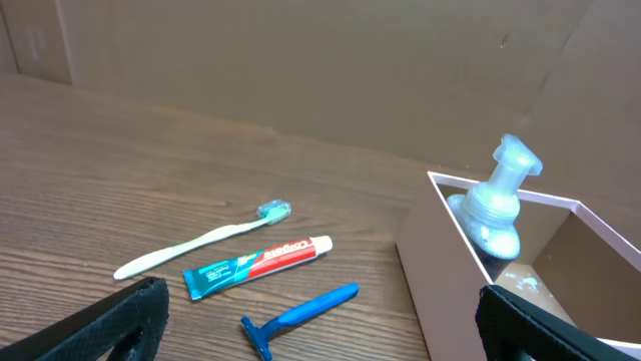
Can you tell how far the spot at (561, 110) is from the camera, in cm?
Approximately 57.0 cm.

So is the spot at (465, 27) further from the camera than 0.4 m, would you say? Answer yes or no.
Yes.

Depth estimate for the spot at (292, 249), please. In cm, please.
Approximately 32.2 cm.

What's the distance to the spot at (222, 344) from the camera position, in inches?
Approximately 9.6 in.

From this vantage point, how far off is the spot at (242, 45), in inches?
Approximately 20.7 in.

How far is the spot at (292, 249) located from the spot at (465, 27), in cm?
Approximately 43.6 cm.

